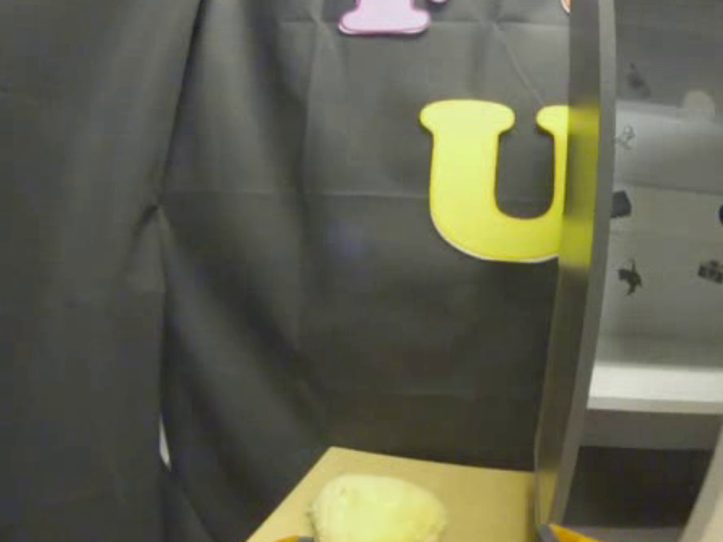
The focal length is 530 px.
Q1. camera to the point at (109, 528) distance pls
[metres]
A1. 0.788 metres

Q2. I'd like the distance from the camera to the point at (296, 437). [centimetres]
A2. 96.6 centimetres

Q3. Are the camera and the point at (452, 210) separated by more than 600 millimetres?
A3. yes

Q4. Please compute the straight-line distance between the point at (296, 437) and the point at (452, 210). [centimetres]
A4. 57.3 centimetres

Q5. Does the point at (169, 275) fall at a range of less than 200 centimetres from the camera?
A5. yes

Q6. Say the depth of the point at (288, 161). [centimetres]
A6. 92.7 centimetres

